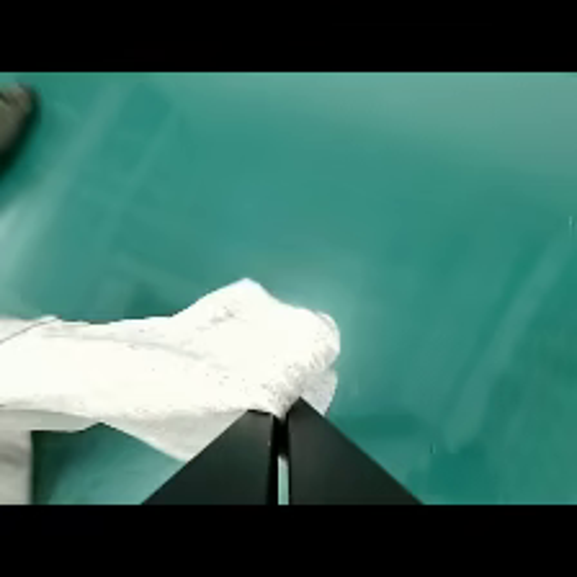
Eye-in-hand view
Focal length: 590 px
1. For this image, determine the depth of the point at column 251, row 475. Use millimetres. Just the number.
115
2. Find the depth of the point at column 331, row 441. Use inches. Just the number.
5.2
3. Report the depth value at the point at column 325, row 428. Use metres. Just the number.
0.141
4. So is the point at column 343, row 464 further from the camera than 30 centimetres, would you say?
nope
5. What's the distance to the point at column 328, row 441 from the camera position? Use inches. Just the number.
5.2
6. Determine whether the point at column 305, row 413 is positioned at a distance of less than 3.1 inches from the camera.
nope
